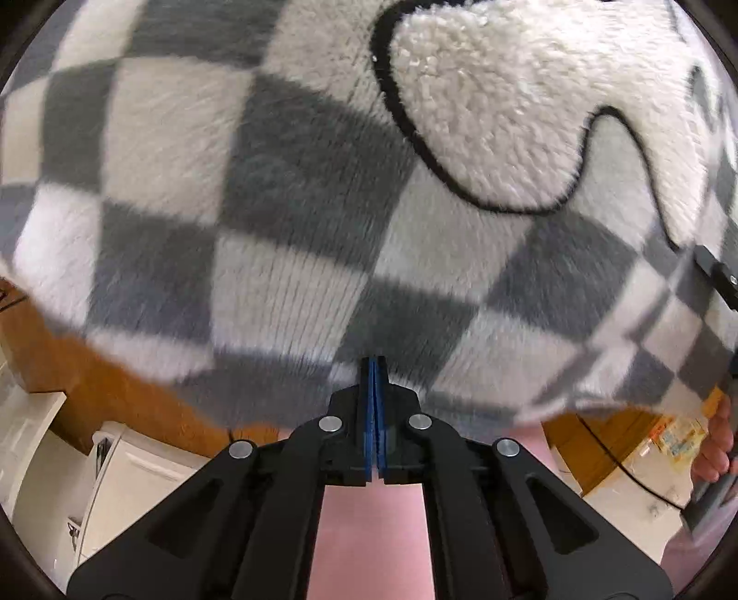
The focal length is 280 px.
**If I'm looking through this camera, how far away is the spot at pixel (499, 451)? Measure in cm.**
Roughly 6.4 centimeters.

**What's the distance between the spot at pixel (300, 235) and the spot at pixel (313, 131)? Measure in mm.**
33 millimeters

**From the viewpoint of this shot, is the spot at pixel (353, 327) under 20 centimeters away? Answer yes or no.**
yes

